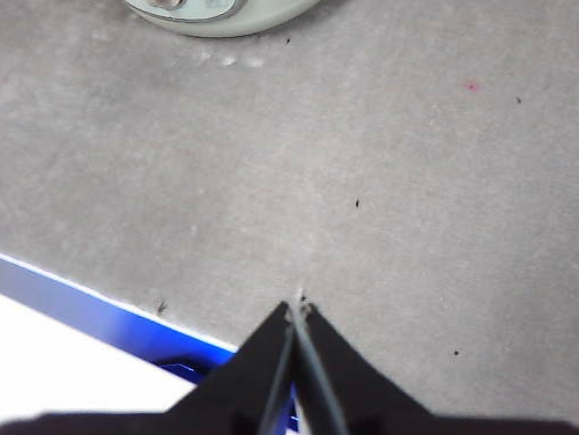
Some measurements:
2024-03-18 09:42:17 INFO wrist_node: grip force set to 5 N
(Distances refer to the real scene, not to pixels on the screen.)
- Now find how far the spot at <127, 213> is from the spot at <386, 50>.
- About 248 mm.
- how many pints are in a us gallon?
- there are 8 us pints in a us gallon.
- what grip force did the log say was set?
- the grip force was set to 5 N.
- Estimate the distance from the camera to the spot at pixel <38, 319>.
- It's roughly 389 mm from the lens.
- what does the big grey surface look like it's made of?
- it looks like bare concrete or a similar stone-like board, though it's hard to be sure.
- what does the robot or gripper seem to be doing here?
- hovering over a mostly bare surface
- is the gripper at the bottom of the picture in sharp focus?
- no, it's pretty blurry compared with the surface behind it.
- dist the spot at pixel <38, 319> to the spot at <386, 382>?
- Looks like 365 mm.
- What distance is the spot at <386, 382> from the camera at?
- Somewhere near 88 mm.
